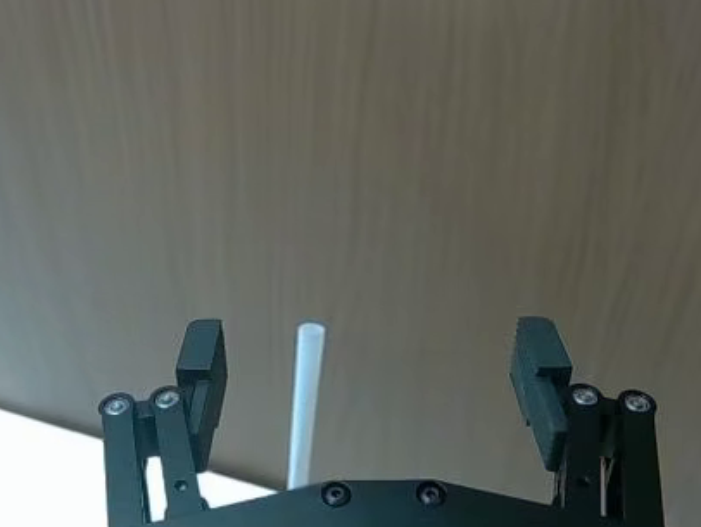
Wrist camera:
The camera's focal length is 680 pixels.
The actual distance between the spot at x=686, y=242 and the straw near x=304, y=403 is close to 15 centimetres.
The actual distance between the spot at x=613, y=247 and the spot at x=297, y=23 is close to 15 centimetres.
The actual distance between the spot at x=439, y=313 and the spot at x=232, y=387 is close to 13 centimetres.
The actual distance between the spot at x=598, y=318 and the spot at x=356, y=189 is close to 11 centimetres.
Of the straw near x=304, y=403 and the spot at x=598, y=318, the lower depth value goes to the straw near x=304, y=403.
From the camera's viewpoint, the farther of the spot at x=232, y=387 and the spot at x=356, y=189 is the spot at x=232, y=387.
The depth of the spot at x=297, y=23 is 25 centimetres.
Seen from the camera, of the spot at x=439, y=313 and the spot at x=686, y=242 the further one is the spot at x=439, y=313.
